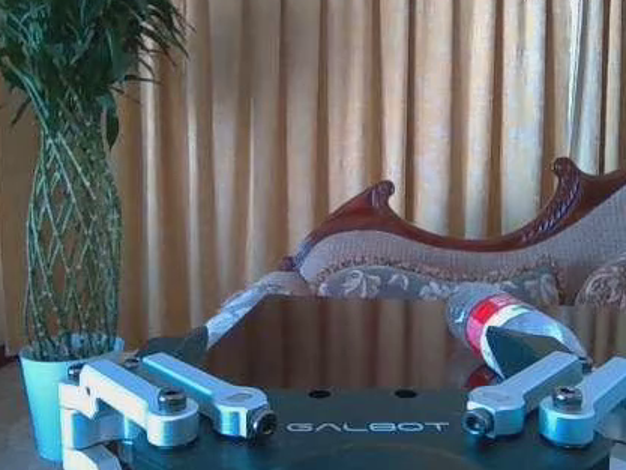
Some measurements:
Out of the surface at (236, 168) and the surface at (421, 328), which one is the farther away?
The surface at (236, 168).

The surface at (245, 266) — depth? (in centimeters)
262 cm.

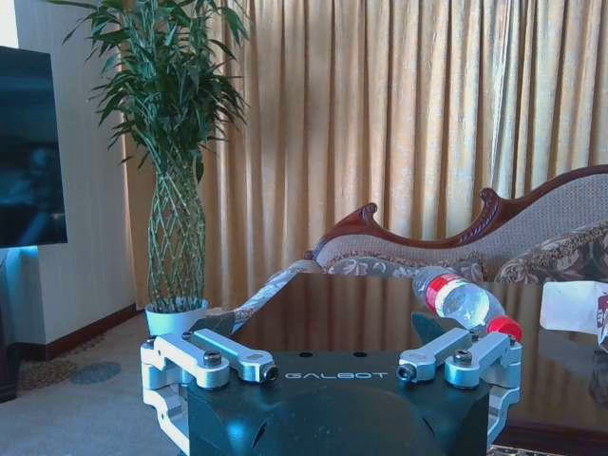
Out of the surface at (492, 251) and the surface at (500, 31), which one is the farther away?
The surface at (500, 31).

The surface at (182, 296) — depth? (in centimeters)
202 cm.

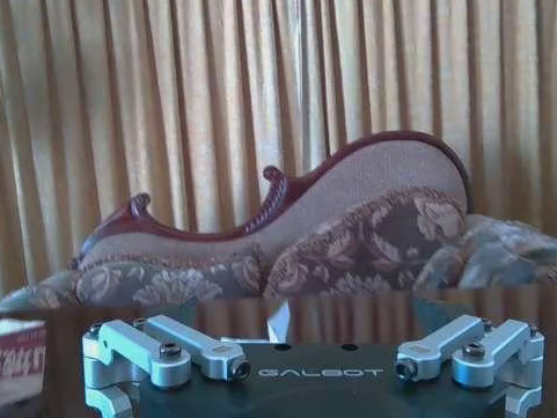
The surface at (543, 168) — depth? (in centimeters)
234 cm.

